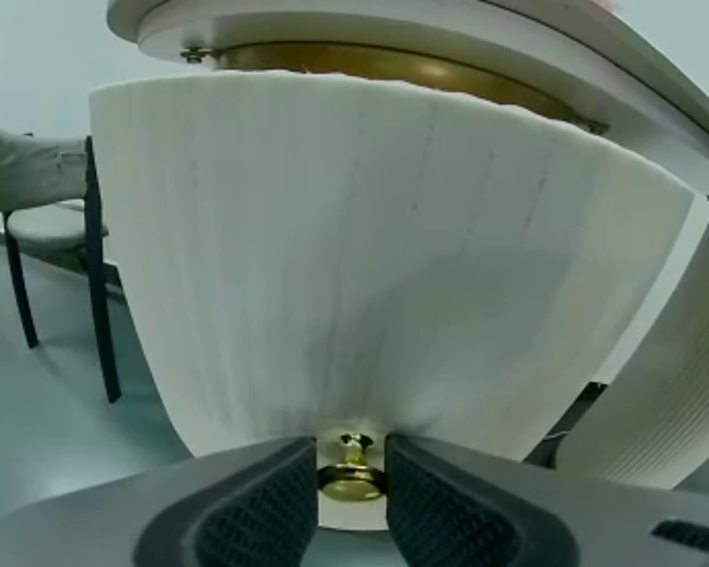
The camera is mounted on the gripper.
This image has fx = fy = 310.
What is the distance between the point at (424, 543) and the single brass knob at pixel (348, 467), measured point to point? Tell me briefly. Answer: 1.5 inches
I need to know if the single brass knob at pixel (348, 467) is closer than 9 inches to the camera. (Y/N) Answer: Y
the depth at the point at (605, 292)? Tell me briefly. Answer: About 3.7 inches.
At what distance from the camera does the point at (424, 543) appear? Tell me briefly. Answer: About 3.3 inches from the camera.
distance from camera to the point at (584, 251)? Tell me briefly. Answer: Estimated at 3.2 inches.
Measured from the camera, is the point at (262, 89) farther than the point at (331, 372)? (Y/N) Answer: N
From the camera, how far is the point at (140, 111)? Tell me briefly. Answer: 3.0 inches or so.
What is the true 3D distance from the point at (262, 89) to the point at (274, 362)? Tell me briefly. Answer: About 3.4 inches, straight-line.
